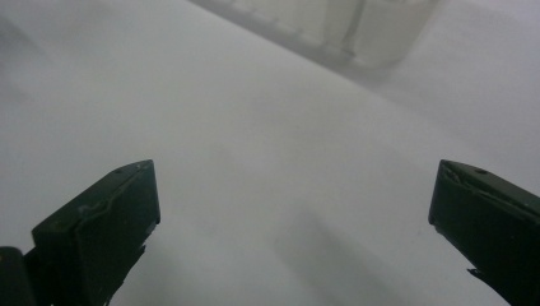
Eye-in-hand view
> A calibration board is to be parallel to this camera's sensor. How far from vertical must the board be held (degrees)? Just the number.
60
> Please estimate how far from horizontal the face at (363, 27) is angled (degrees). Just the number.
79
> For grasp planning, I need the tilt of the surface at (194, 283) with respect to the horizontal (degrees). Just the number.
0
